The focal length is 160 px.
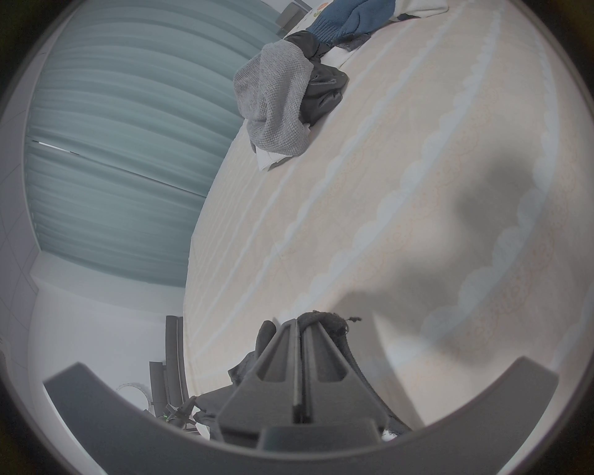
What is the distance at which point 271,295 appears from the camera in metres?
0.186

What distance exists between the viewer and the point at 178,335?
1510 mm

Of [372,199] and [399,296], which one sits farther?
[372,199]

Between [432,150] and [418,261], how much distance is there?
0.268 ft

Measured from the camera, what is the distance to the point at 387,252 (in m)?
0.102

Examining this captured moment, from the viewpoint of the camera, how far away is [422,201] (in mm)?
89

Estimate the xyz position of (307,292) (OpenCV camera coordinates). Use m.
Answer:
(0.010, 0.051, 0.146)

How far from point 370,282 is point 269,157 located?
0.751 ft

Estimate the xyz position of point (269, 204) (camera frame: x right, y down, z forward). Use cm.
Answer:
(-4.2, -5.1, 24.3)

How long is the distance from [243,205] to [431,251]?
0.340 meters

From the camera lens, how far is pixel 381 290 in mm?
98

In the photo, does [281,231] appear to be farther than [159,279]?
No

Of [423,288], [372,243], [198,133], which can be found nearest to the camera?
[423,288]

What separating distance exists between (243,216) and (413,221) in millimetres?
301

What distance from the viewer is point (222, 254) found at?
387 mm

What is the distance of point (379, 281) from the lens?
3.96 inches

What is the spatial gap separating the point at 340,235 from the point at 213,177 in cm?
154.0

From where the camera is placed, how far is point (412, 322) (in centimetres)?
7.7

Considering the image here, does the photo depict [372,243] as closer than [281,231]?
Yes

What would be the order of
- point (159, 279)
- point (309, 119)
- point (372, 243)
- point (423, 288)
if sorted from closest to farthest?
point (423, 288) < point (372, 243) < point (309, 119) < point (159, 279)

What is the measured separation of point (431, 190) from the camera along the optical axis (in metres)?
0.085

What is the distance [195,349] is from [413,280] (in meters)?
0.705

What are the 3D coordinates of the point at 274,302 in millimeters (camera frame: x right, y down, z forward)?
(-26, 75, 178)
